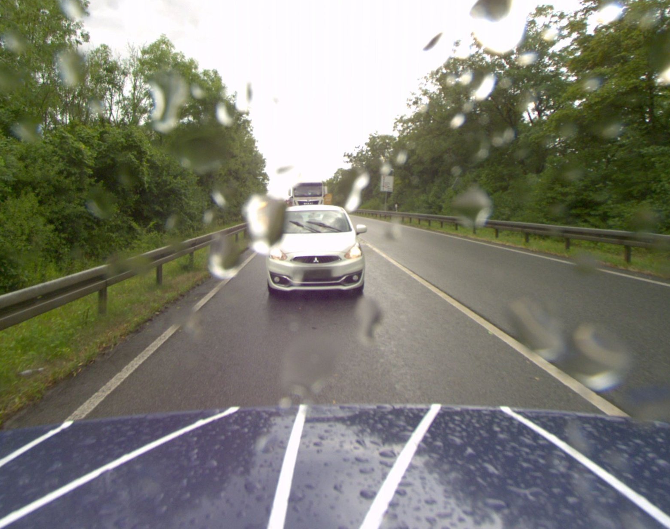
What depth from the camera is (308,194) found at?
29444 mm

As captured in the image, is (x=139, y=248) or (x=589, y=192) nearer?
(x=139, y=248)

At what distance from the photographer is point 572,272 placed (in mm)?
9099

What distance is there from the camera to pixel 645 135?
1452cm

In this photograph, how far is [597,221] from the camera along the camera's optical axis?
13816mm

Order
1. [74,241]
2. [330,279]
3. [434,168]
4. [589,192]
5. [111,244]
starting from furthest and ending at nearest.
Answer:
[434,168] → [589,192] → [111,244] → [74,241] → [330,279]

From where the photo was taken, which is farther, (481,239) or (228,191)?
(228,191)

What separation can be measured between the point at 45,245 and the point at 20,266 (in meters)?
2.54

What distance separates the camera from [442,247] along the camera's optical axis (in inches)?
542

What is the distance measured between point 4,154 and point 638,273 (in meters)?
14.2

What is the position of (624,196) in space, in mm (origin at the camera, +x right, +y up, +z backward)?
(9445, 2325, -13548)

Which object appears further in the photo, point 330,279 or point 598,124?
point 598,124

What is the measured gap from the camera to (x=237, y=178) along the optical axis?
3755 centimetres

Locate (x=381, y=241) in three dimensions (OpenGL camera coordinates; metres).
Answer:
(1.78, 0.97, -15.86)

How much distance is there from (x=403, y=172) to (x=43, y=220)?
35498 millimetres

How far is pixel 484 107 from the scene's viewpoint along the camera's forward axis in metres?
25.7

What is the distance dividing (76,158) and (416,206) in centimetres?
2557

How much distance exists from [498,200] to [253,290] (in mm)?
15558

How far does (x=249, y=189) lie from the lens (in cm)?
4344

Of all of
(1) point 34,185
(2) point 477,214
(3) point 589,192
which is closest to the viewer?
(1) point 34,185

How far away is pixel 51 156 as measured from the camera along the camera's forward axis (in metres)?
9.31

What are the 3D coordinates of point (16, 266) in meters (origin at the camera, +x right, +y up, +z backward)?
(-6.50, -0.04, -7.56)

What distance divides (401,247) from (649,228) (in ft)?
22.5
